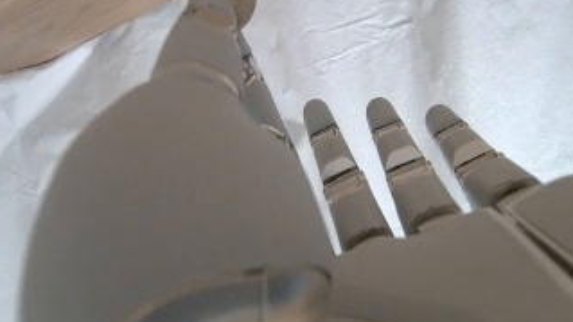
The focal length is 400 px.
(1) Please tell me the depth of the surface at <494, 139> as seen from the camera. (in meters) Digits only.
Solution: 0.475
(2) what depth is the surface at <485, 27> at
(in meters) Digits only.
Solution: 0.466
(3) Measure the straight-line distance from the surface at <394, 17> to the surface at <485, 27>. (in meters) Digits only.
Solution: 0.116
(4) For my depth test, please say which of the surface at <35, 143> and the surface at <394, 17> is the farther object.
Solution: surface at <35, 143>
(5) How far is the surface at <11, 56> from me, looking through this camera, in meters? Digits only.
Solution: 0.675
(6) Figure out whether the surface at <299, 44> or the surface at <90, 33> is nearer the camera.
Solution: surface at <299, 44>
